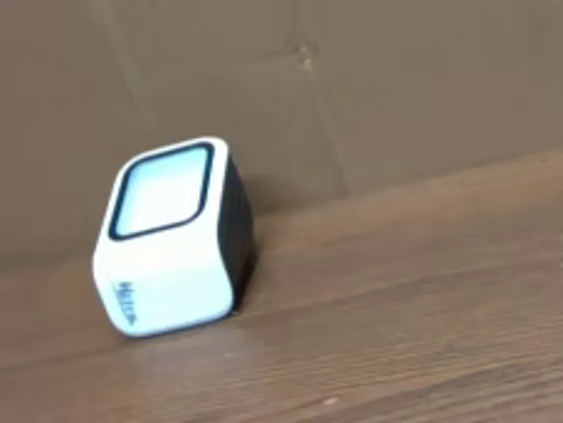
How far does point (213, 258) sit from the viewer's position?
1.768ft

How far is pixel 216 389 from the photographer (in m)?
0.48

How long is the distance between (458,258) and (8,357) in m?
0.34

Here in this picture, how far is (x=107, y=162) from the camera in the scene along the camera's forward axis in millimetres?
718

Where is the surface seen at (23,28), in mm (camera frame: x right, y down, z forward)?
(-202, -147, 679)

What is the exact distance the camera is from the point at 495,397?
386mm

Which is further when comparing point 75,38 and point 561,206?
point 75,38

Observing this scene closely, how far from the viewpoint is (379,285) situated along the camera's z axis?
0.52 metres

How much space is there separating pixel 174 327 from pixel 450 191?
22.5cm

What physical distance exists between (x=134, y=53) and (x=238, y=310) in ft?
0.77

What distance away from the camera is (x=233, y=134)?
675mm

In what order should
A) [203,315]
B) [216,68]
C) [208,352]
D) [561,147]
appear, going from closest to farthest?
[208,352] < [203,315] < [561,147] < [216,68]

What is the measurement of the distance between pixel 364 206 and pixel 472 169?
0.302 feet

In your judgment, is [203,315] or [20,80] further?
[20,80]

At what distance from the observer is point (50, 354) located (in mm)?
601

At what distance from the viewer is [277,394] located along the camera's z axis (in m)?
0.46

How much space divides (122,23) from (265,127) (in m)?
0.14

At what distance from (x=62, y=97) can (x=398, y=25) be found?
0.29m

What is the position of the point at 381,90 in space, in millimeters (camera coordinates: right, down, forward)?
(80, -95, 623)

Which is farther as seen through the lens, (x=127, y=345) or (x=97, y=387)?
(x=127, y=345)

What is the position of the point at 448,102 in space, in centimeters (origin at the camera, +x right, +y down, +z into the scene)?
(13.1, -8.5, 61.4)

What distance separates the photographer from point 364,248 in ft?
1.89

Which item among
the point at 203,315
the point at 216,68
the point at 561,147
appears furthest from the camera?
the point at 216,68
